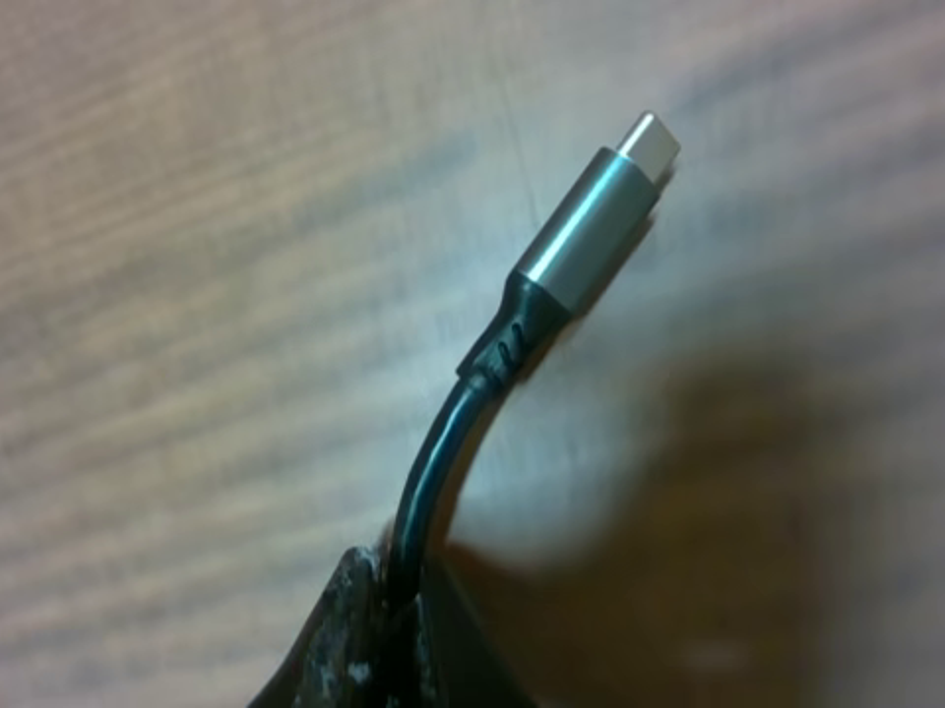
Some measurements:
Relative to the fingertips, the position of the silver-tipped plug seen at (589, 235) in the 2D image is higher.
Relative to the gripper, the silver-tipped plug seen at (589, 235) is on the right.
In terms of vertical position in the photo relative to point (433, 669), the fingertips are further up.
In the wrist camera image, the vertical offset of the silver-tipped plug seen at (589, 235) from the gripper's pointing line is 4.9 cm up.
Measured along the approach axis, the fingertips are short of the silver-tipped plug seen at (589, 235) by 1.7 cm.
